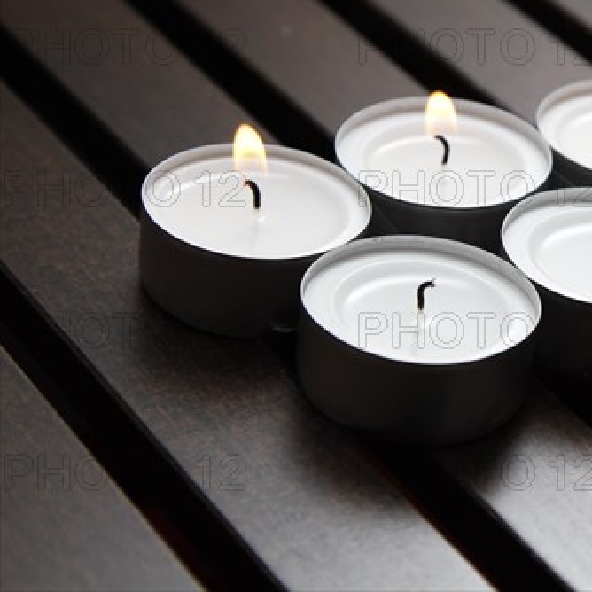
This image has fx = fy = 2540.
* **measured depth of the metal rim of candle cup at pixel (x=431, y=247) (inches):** 17
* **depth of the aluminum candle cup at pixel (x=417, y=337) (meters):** 0.41
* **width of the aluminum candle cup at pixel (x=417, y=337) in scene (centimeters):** 4
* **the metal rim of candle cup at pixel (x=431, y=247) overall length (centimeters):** 4
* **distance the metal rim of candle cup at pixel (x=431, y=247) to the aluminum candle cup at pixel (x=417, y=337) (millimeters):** 24
